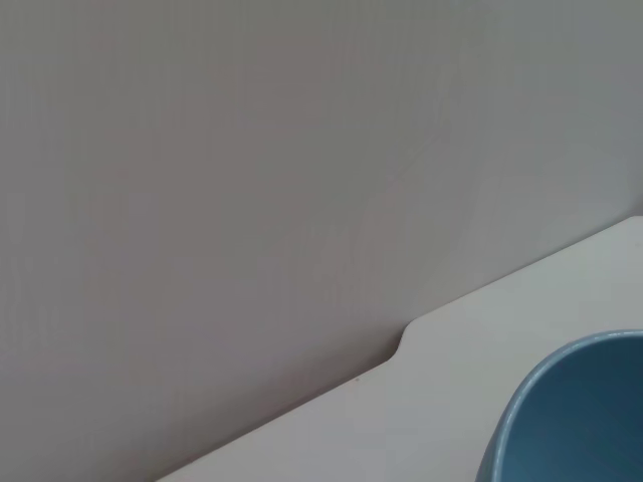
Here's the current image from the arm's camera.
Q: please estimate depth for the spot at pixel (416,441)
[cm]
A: 38.4cm
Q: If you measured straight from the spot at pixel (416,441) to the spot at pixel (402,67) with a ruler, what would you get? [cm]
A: 22.7cm
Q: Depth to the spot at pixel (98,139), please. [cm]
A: 26.1cm
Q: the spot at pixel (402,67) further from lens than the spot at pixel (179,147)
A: yes
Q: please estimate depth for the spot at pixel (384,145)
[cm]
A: 37.6cm
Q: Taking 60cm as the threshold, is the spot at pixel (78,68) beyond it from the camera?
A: no
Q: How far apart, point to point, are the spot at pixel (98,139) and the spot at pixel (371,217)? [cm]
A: 19.1cm
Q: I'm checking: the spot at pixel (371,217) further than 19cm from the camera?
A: yes
